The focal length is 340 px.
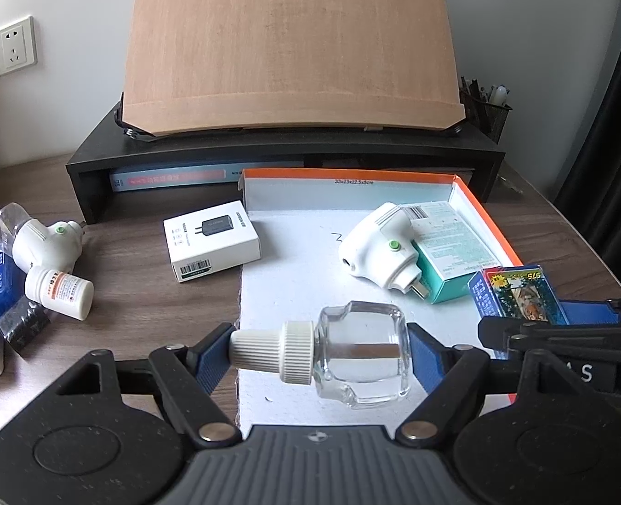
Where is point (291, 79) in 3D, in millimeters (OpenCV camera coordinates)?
(-21, -180, 326)

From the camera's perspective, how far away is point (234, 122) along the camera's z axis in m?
0.308

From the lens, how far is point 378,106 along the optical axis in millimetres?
334

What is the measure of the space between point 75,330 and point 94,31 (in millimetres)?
416

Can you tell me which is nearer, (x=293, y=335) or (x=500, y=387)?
(x=500, y=387)

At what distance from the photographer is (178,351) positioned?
101 millimetres

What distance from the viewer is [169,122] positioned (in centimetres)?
29.6

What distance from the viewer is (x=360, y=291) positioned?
10.95 inches

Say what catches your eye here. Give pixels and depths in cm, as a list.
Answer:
- big light brown wooden board [288,29]: 31.6 cm
- long black shelf riser [275,152]: 31.3 cm

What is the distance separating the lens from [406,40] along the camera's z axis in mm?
341

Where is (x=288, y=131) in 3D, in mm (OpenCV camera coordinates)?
(-22, -120, 326)

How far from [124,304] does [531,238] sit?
0.441 m

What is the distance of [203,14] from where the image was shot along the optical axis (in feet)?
0.970

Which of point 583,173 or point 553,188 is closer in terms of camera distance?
point 583,173

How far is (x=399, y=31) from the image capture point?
338 mm

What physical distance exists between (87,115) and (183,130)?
0.917ft

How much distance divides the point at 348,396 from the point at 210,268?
18.9 centimetres

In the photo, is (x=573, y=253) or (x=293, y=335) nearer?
(x=293, y=335)
